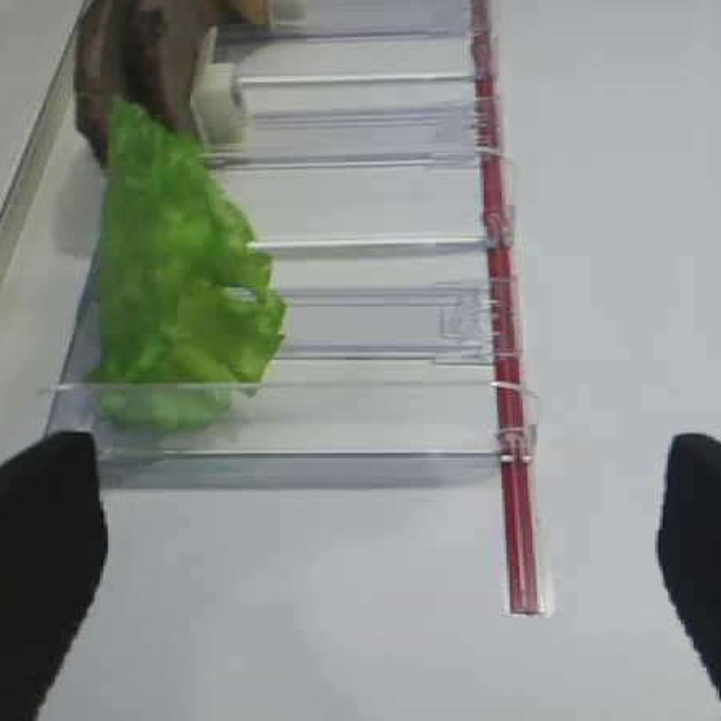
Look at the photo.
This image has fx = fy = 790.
On the horizontal interval spanning the centers of the red strip at [521, 555] and the frilled green lettuce at [192, 313], which end, left or right, is the frilled green lettuce at [192, 313] at? Answer: Left.
If the frilled green lettuce at [192, 313] were turned to face the red strip at [521, 555], would it be facing to the left or right in the photo? Answer: Right.
